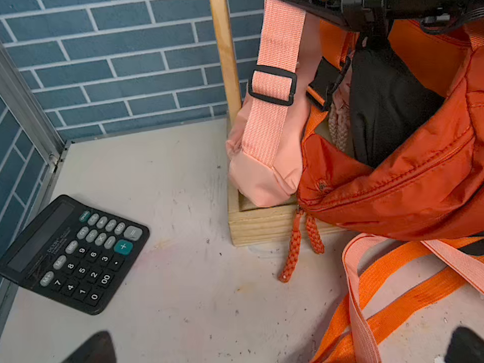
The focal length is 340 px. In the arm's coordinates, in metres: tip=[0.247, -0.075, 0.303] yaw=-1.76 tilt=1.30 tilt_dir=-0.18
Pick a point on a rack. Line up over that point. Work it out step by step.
Rack: pixel (262, 222)
Where the gripper would land: below the image
Offset right in the image ≈ -0.030 m
Offset up in the image ≈ 0.219 m
Image right, in the arm's axes = (cos(yaw), sin(yaw)) = (cos(-1.76), sin(-1.76)) = (-0.188, -0.982)
Image up, in the arm's axes = (-sin(yaw), cos(yaw)) = (0.982, -0.188)
Move = offset right × image right + offset up × image up = -0.030 × (-0.188, -0.982) + 0.219 × (0.982, -0.188) = (0.221, -0.012) m
New position = tip + move = (0.247, -0.075) + (0.221, -0.012) = (0.468, -0.087) m
Distance to move = √(0.221² + (-0.012)²) = 0.221 m
Lined up before the move (within 0.02 m)? 0.221 ≥ 0.02, so no
